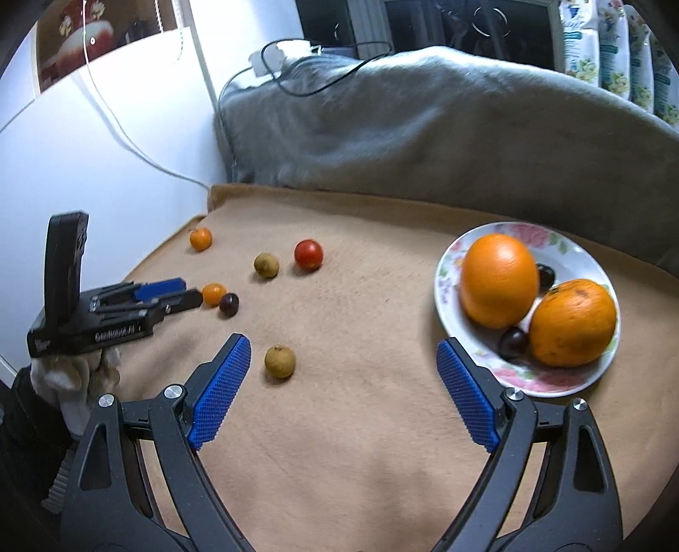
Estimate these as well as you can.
What's the depth of the floral plate @ (551, 381) in this frame in cm? Roughly 11.9 cm.
What's the distance to the spot at pixel (489, 177) from the camera position in cm? Roughly 22.8 cm.
Which is at less depth: the spot at pixel (414, 454) or the spot at pixel (526, 187)? The spot at pixel (414, 454).
